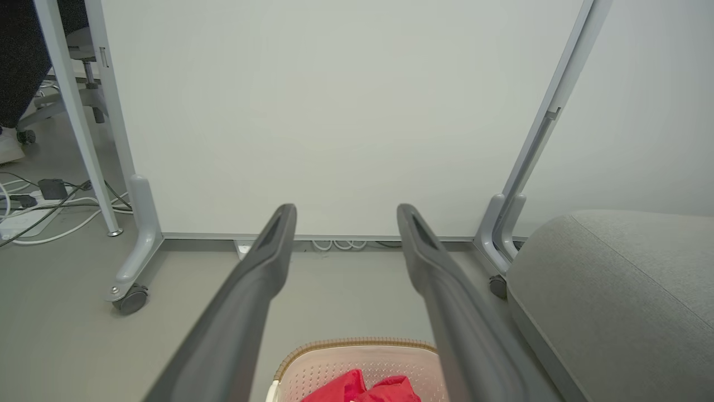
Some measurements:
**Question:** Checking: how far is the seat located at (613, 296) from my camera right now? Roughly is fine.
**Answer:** 42 cm

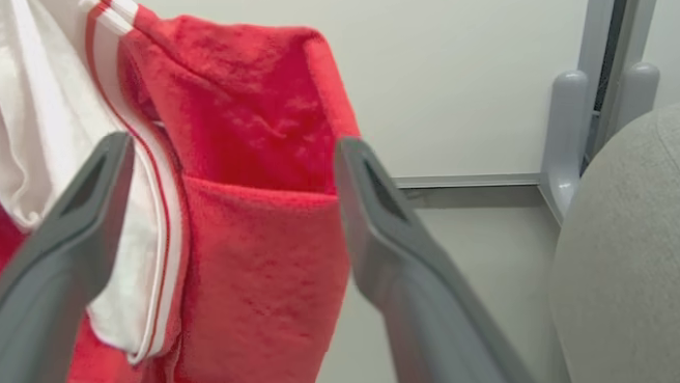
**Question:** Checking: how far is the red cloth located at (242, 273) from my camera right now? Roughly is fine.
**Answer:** 17 cm

